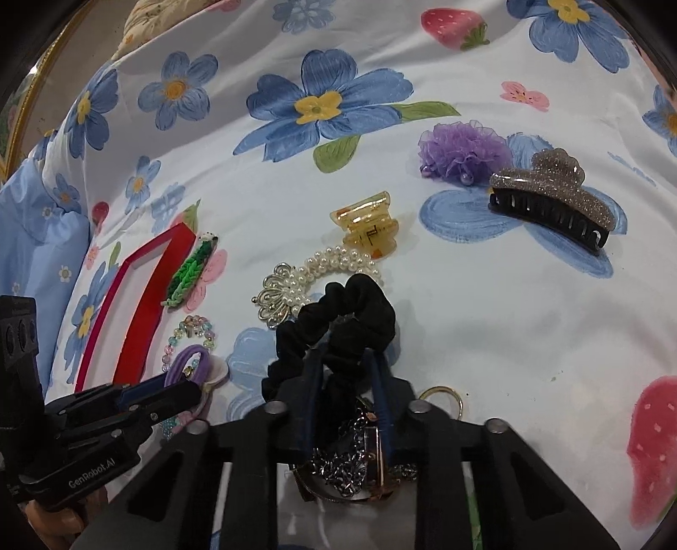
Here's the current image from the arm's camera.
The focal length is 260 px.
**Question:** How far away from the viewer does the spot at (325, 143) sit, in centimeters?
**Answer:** 27.8 centimeters

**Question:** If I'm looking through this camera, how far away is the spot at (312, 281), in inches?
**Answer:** 6.7 inches

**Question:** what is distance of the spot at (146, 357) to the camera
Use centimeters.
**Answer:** 20.4 centimeters

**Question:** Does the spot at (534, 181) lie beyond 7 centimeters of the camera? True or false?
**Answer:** true

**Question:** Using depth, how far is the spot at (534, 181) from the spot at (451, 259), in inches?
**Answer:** 3.2 inches

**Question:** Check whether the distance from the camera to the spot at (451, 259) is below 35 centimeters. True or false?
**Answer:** true

